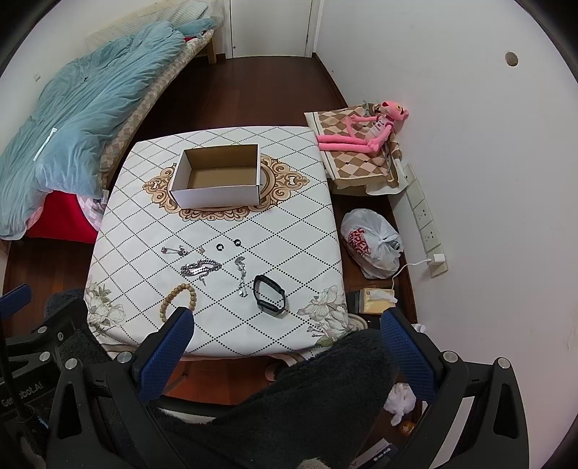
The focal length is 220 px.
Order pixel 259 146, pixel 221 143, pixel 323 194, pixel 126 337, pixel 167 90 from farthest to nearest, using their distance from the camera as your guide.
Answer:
1. pixel 167 90
2. pixel 221 143
3. pixel 323 194
4. pixel 259 146
5. pixel 126 337

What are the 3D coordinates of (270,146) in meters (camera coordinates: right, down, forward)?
(-0.044, -0.258, 0.540)

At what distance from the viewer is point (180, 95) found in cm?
135.9

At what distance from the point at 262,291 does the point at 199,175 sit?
31.1cm

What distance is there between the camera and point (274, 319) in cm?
37.6

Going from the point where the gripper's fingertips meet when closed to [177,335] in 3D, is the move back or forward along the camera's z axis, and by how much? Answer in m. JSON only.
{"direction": "back", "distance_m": 0.042}

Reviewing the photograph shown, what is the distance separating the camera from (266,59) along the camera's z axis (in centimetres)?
171.7

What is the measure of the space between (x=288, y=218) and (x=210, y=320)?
0.254 metres

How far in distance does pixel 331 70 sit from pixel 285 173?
165.9cm

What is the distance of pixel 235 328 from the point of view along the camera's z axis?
364 millimetres

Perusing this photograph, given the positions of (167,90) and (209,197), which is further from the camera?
(167,90)

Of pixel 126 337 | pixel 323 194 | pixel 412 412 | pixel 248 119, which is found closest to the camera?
pixel 126 337

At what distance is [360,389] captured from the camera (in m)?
0.269

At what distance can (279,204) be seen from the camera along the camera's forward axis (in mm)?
469

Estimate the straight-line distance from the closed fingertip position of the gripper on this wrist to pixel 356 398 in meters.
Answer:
0.249

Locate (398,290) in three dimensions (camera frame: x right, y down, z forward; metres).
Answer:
(0.461, 0.188, 0.829)

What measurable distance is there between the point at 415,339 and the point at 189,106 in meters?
1.771

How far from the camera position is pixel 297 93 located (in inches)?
55.41

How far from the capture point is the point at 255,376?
70.8 cm

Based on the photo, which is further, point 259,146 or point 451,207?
point 451,207

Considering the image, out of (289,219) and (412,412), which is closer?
(289,219)

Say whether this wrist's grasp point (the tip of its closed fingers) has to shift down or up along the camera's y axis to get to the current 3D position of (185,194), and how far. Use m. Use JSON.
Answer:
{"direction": "up", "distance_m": 0.136}

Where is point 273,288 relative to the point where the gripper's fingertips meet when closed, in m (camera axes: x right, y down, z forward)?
(-0.026, 0.040, 0.264)

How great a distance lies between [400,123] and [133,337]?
1103 mm

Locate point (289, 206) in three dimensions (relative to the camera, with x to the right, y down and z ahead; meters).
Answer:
(0.005, -0.083, 0.469)

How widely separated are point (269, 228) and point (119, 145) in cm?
66.7

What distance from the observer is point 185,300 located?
375 mm
